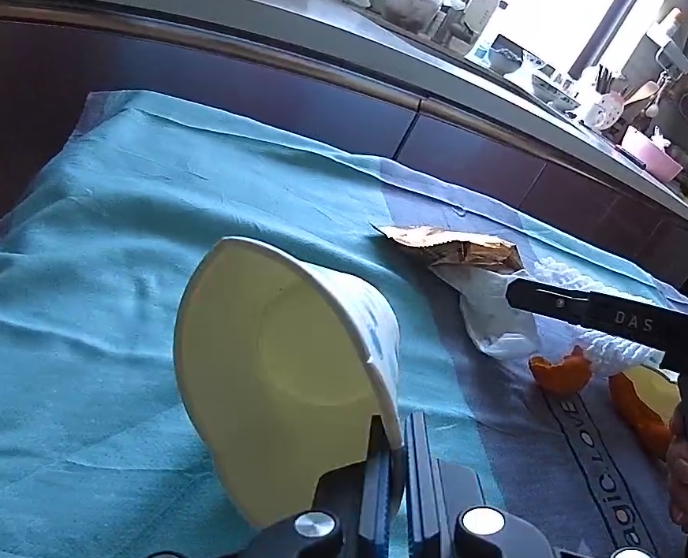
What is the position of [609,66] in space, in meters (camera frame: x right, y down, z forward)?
(1.007, -0.851, 1.562)

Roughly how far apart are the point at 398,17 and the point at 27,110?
2.927ft

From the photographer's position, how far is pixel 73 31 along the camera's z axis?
439mm

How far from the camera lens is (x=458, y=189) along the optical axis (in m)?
0.48

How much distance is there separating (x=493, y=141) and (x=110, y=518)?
81.4cm

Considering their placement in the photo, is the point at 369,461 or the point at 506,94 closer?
the point at 369,461

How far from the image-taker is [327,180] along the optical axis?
14.93 inches

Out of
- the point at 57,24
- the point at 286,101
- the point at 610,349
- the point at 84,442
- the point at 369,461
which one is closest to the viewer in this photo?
the point at 369,461

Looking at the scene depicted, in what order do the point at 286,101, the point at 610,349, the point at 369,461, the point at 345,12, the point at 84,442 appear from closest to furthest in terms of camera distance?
the point at 369,461 < the point at 84,442 < the point at 610,349 < the point at 286,101 < the point at 345,12

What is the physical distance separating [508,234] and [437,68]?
34.0 centimetres

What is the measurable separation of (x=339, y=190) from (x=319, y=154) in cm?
4.3

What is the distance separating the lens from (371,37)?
0.63 metres

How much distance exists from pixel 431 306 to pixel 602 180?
0.92 metres

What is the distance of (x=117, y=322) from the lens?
18.9cm

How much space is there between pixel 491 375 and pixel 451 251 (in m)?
0.09

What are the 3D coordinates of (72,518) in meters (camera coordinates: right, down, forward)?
(-0.086, 0.071, 0.120)

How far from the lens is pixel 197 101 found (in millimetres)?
564

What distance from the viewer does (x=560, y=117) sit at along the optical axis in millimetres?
1262

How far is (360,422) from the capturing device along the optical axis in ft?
0.48

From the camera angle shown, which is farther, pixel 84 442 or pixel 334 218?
pixel 334 218

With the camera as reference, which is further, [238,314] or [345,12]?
[345,12]

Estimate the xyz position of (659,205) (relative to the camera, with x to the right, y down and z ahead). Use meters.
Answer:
(0.915, -0.230, 1.197)

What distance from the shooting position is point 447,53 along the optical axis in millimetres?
1147
